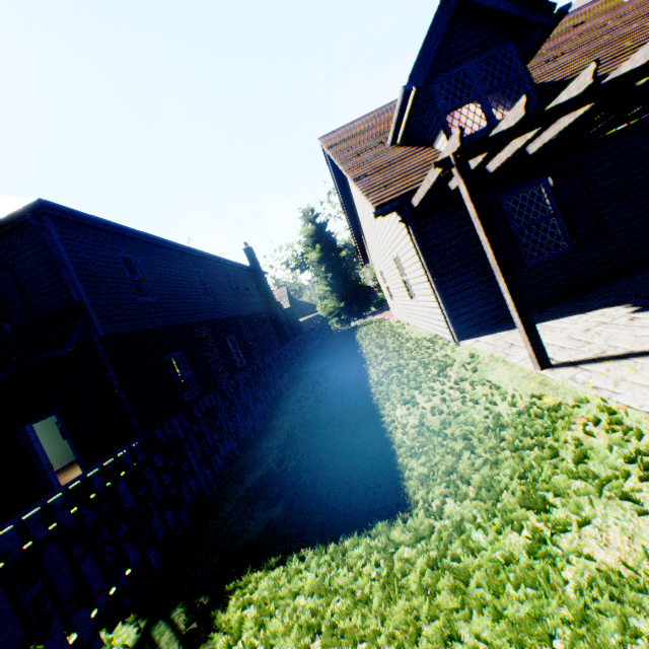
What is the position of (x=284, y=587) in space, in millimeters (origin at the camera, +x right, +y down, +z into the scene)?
(-315, 2069, 2551)

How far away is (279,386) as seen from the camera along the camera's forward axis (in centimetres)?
964

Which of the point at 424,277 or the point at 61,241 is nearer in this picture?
the point at 424,277

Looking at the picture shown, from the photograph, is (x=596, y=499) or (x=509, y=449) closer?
(x=596, y=499)

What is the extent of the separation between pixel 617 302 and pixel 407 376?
369 centimetres

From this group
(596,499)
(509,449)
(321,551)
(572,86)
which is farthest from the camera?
(572,86)

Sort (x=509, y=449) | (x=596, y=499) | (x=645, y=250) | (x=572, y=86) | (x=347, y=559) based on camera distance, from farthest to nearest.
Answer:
1. (x=645, y=250)
2. (x=572, y=86)
3. (x=509, y=449)
4. (x=347, y=559)
5. (x=596, y=499)

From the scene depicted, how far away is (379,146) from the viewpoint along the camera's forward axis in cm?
942

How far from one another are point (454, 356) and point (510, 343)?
103 centimetres

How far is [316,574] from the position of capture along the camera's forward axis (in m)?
2.57

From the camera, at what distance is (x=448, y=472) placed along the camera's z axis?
3.10m

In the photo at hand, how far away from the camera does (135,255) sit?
10977 mm

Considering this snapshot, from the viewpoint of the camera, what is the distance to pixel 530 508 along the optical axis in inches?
92.3

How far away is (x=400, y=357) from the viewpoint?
797 cm

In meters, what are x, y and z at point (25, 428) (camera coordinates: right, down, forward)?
(-7.67, 2.67, 8.34)

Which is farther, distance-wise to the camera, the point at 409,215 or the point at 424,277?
the point at 424,277

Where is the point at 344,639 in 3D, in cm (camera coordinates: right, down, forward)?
(12, 191, 197)

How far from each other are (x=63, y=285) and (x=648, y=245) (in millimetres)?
13501

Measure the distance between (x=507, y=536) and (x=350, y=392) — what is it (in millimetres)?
4719

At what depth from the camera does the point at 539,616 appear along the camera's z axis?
1.65 metres

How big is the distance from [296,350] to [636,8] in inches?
593

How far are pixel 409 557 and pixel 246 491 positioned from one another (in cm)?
287

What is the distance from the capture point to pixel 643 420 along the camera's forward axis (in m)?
2.72
